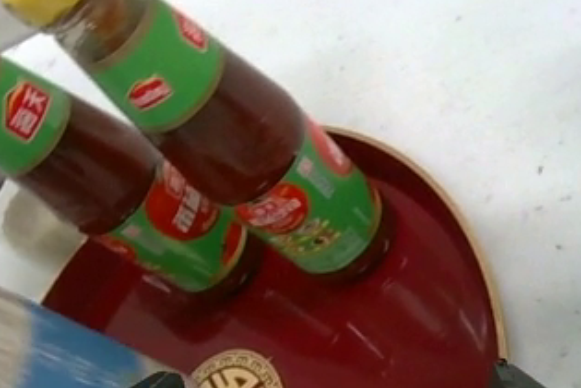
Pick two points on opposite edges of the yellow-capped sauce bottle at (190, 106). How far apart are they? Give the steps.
Physical size ≈ 4.3 cm
Opposite edges: (155, 145), (238, 57)
Size in pixels = √((238 - 155)² + (145 - 57)²) = 121 px
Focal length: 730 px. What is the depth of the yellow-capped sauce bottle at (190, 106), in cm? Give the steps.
Depth = focal length · physical size / size in pixels = 730 · 4.3 / 121 = 25.9 cm
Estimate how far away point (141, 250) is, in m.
0.33
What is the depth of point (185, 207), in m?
0.33
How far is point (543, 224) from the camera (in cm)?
31.3
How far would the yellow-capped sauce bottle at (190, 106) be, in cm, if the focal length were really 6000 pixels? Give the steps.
Depth = focal length · physical size / size in pixels = 6000 · 4.3 / 121 = 213.2 cm
